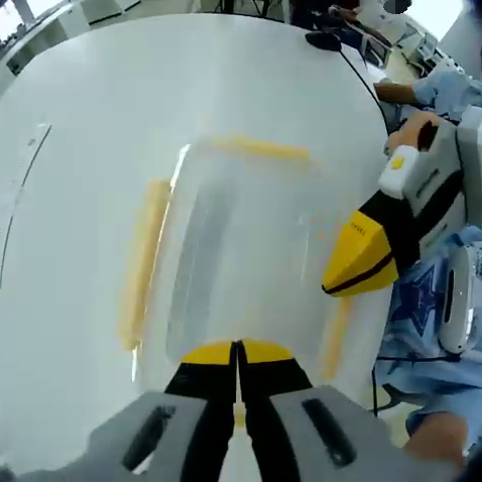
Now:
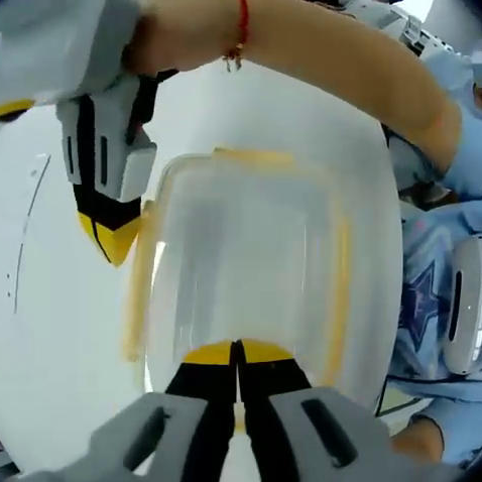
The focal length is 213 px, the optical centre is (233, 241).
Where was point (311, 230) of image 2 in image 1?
[314, 227]
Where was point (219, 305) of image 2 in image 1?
[222, 294]
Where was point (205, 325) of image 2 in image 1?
[206, 314]
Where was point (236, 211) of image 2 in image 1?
[243, 202]
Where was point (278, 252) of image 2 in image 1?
[282, 246]
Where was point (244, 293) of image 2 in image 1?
[247, 284]
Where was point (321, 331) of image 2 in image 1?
[317, 324]
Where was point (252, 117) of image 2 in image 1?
[263, 111]
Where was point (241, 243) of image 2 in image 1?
[247, 234]
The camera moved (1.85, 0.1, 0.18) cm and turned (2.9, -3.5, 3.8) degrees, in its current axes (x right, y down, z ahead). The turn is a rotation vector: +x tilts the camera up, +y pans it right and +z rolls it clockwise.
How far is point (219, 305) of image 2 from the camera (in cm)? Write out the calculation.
Match in image 1: (222, 294)
Lens distortion: small
Without the rotation = (222, 294) rotated by (-2.9, 3.5, -3.8) degrees = (239, 306)
Parallax in x = 239 - 219 = 20 px
Pixels from centre = 239 - 233 = 6 px
Depth = (focal length * move right - pixels from centre * move ahead) / parallax = (213 * 1.85 - 6 * 0.18) / 20 = (394.05 - 1.08) / 20 = 392.97 / 20 = 19.6 cm
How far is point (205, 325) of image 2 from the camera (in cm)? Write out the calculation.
Match in image 1: (206, 314)
Lens distortion: too large to triangulate
Depth ~ 19.4 cm
